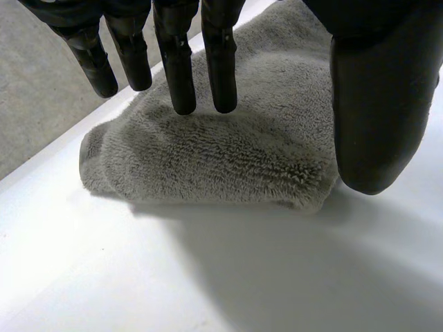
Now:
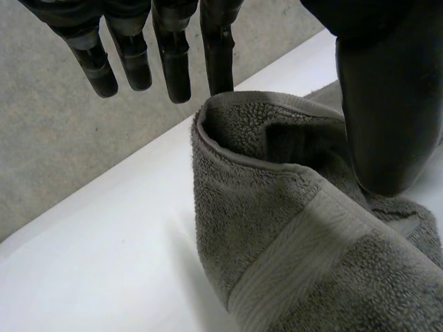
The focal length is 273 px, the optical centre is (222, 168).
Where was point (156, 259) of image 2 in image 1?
[28, 248]
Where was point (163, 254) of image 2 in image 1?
[36, 241]
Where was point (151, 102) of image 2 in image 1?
[64, 84]
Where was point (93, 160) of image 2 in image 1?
[1, 154]
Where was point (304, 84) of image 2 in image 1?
hidden
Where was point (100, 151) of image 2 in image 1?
[8, 144]
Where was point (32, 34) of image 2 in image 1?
out of view
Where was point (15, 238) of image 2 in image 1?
out of view
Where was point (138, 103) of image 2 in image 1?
[47, 86]
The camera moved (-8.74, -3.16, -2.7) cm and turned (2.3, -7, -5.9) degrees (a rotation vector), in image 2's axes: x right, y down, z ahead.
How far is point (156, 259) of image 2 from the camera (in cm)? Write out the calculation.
In image 1: (28, 248)
Lens distortion: small
Without the rotation = (28, 248) rotated by (-2.3, 7, 5.9) degrees = (66, 236)
Shift in x = 66 - 156 = -90 px
Pixels from centre = 66 - 222 = -156 px
Depth = (focal length · move right - pixels from centre · move ahead) / shift = (273 · (-8.74) - (-156) · (-2.7)) / (-90) = (-2386.02 - 421.2) / (-90) = -2807.22 / (-90) = 31.2 cm
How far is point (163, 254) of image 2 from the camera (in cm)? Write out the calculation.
In image 1: (36, 241)
Lens distortion: small
Without the rotation = (36, 241) rotated by (-2.3, 7, 5.9) degrees = (73, 230)
Shift in x = 73 - 163 = -90 px
Pixels from centre = 73 - 222 = -149 px
Depth = (focal length · move right - pixels from centre · move ahead) / shift = (273 · (-8.74) - (-149) · (-2.7)) / (-90) = (-2386.02 - 402.3) / (-90) = -2788.32 / (-90) = 31.0 cm
